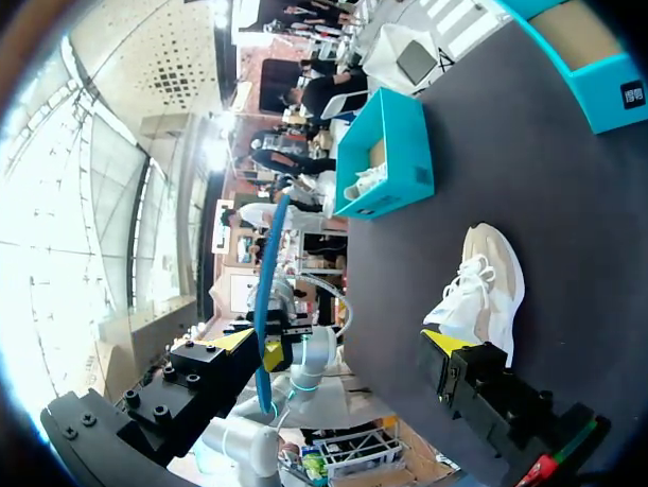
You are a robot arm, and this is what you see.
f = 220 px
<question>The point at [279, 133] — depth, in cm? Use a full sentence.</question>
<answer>The camera is separated from the point at [279, 133] by 521.9cm.</answer>
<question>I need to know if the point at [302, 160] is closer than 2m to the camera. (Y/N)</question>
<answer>N</answer>
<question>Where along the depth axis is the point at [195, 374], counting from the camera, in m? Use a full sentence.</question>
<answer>The point at [195, 374] has a depth from the camera of 0.062m.</answer>
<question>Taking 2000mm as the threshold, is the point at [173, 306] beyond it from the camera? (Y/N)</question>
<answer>Y</answer>
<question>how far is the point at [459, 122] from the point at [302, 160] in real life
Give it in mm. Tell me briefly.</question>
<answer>Straight-line distance, the point at [302, 160] to the point at [459, 122]: 2886mm.</answer>
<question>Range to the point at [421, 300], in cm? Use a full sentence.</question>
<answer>Along the camera's viewing axis, the point at [421, 300] is 51.1cm out.</answer>
